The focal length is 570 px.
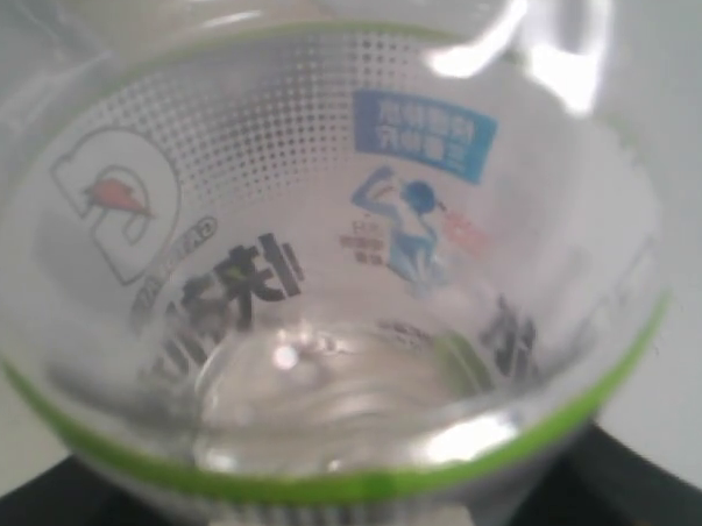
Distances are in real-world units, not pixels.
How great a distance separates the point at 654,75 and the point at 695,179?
50 millimetres

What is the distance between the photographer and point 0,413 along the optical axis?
0.16 m

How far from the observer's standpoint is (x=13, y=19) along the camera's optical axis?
0.23 m

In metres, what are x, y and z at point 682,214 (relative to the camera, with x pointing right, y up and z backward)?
(0.140, 0.021, -0.246)

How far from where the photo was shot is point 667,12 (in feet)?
0.81

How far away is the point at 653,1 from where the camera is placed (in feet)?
0.82

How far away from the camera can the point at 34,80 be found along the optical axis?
0.714 feet

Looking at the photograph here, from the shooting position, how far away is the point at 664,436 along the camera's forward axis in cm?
25.6

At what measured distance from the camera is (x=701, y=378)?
23.8 centimetres

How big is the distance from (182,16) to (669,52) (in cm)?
22.3

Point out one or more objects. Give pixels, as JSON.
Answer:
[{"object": "bottle", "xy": [344, 277]}]

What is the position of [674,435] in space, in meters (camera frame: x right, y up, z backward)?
(0.138, -0.073, -0.252)

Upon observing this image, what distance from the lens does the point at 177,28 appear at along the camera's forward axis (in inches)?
10.60
